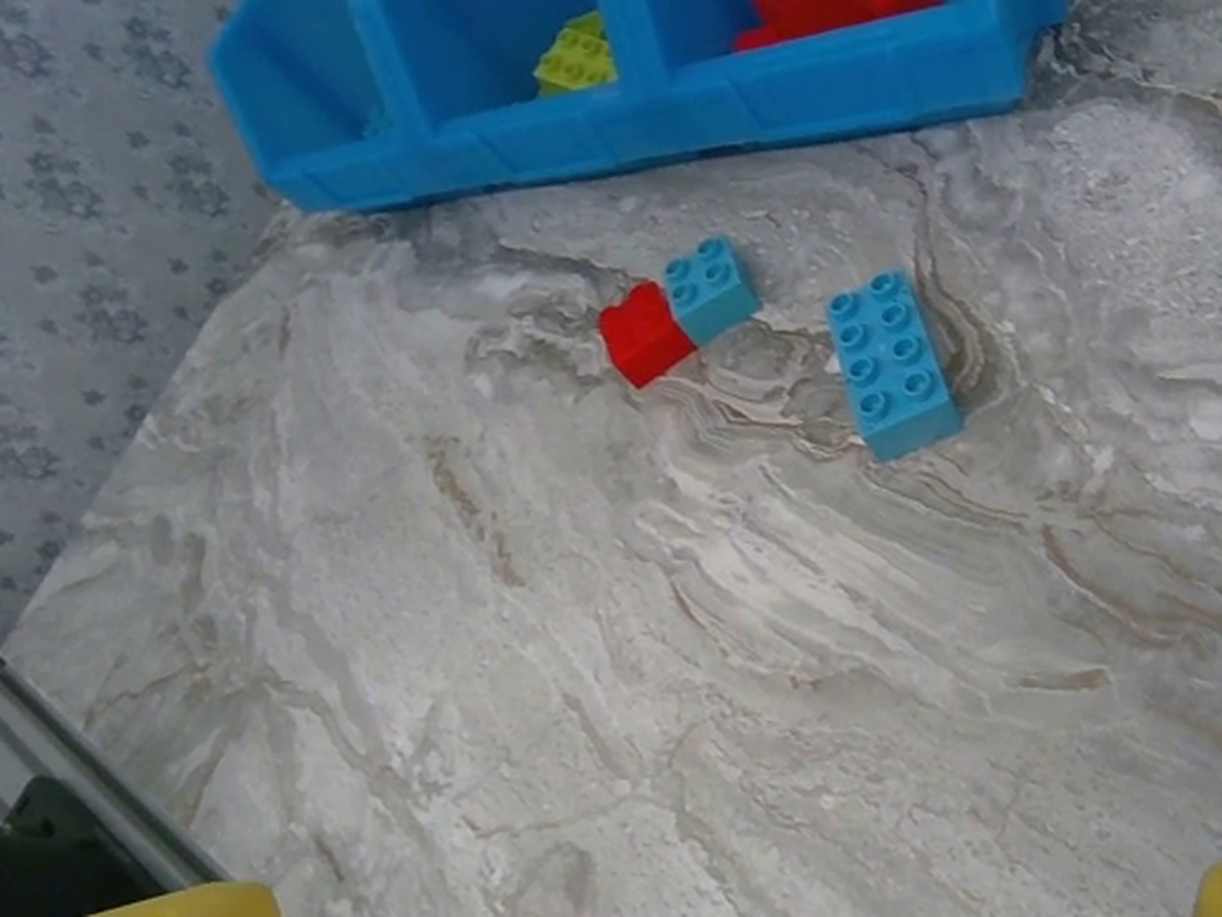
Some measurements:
If you slide a sheet of paper up over the printed photo from its bottom edge, which of the red lego brick near (648, 343) or the lime green lego near (575, 64) gets hidden first?
[A] the lime green lego
[B] the red lego brick
B
Right or left: which direction should I push the blue tray near (412, 105) to widen its gap from the photo's centre line?
[A] left
[B] right
A
Were the photo printed and hung upside down on a wall, which of the red lego brick near (648, 343) or the lime green lego near (575, 64) would be seen nearer the ceiling?
[A] the red lego brick
[B] the lime green lego
A
